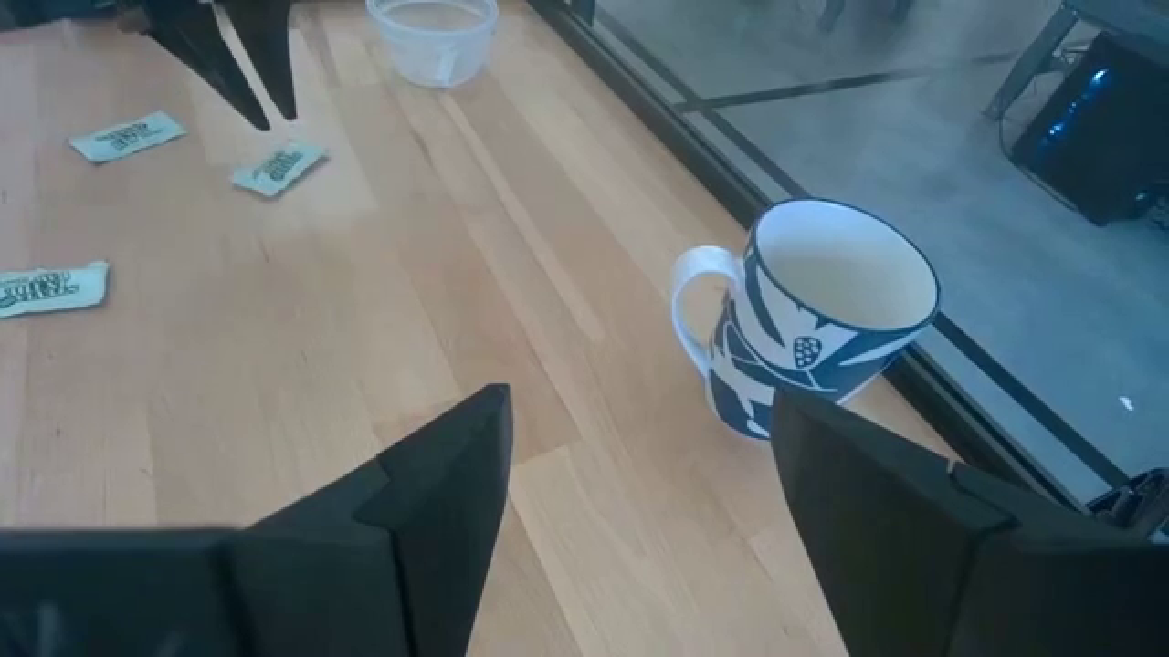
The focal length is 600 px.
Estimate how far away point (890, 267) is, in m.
0.284
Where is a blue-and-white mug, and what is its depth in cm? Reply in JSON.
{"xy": [833, 292], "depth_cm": 30.5}
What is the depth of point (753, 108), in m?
2.611
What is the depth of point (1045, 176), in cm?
264.4
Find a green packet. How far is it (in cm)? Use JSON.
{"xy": [42, 291], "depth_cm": 31.2}
